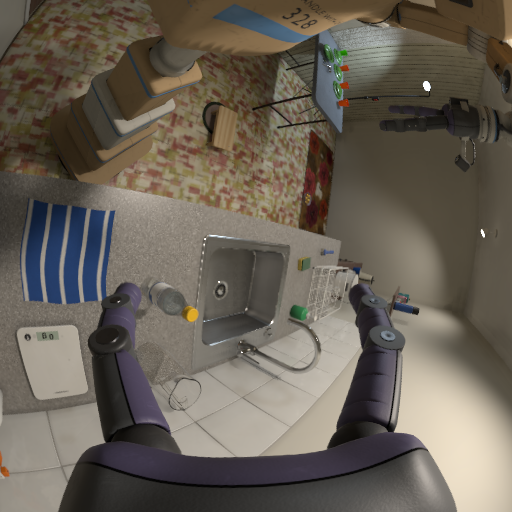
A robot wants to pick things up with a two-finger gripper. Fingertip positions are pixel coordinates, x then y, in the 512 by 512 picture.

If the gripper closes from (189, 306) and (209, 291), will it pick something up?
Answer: No

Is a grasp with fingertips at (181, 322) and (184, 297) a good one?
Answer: Yes

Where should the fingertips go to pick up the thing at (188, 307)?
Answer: [[178, 320], [190, 300]]

